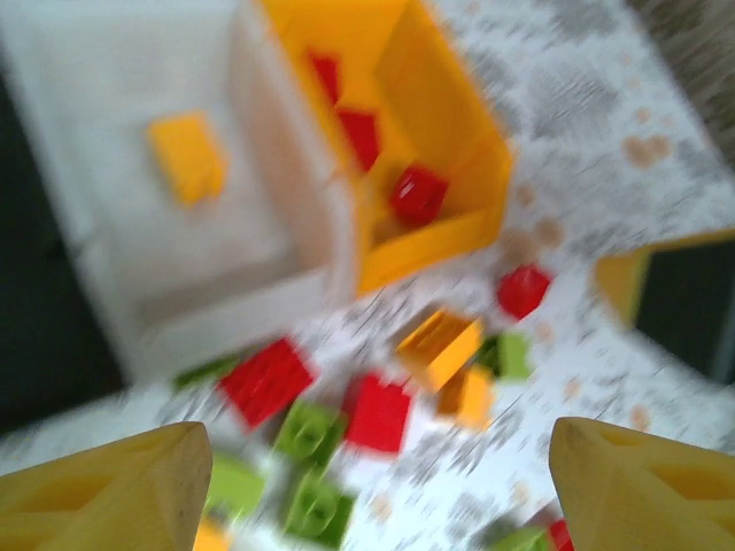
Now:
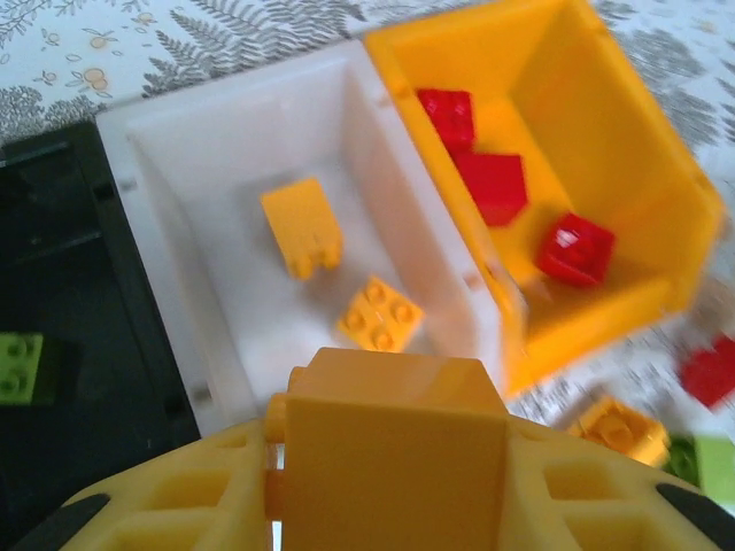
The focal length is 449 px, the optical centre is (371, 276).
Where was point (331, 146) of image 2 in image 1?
[217, 90]
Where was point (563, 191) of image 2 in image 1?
[412, 149]
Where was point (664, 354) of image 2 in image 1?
[485, 284]
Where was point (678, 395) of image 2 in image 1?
[493, 313]
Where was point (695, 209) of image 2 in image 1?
[496, 156]
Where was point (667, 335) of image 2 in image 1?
[487, 269]
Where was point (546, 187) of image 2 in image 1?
[399, 146]
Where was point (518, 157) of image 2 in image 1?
[372, 116]
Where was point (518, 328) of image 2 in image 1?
[366, 230]
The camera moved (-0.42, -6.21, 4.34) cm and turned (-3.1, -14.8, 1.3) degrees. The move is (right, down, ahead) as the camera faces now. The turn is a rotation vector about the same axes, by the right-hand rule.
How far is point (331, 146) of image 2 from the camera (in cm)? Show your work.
In image 1: (217, 90)
Lens distortion: small
Without the rotation = (217, 90) rotated by (3.1, 14.8, -1.3) degrees = (332, 74)
Disparity in y = 74 - 146 = -72 px
Pixels from centre = 74 - 276 = -202 px
Depth = (focal length * move down - pixels from centre * move ahead) / disparity = (449 * (-6.21) - (-202) * 4.34) / (-72) = (-2788.29 - (-876.68)) / (-72) = -1911.61 / (-72) = 26.6 cm
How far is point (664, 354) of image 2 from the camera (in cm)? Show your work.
In image 1: (485, 284)
Lens distortion: small
Without the rotation = (485, 284) rotated by (3.1, 14.8, -1.3) degrees = (620, 255)
Disparity in y = 255 - 354 = -99 px
Pixels from centre = 255 - 276 = -21 px
Depth = (focal length * move down - pixels from centre * move ahead) / disparity = (449 * (-6.21) - (-21) * 4.34) / (-99) = (-2788.29 - (-91.14)) / (-99) = -2697.15 / (-99) = 27.2 cm
